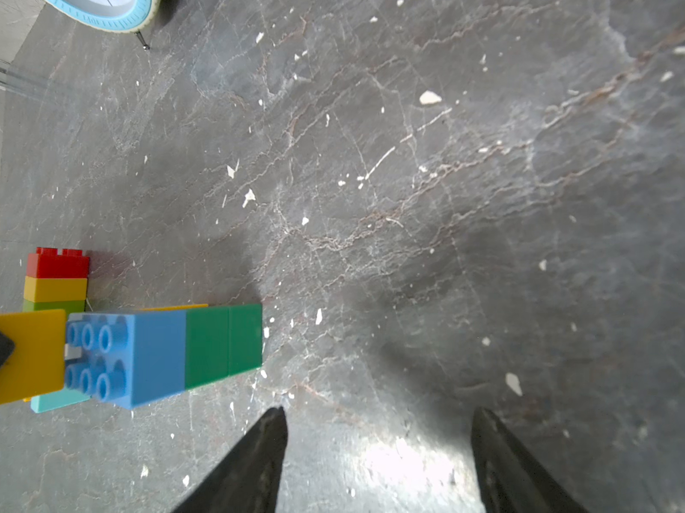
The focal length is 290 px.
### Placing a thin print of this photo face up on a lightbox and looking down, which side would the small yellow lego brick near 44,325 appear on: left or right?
Left.

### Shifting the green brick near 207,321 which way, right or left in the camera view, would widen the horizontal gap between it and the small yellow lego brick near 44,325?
Right.

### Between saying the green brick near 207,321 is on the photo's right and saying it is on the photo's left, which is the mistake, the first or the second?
The first.

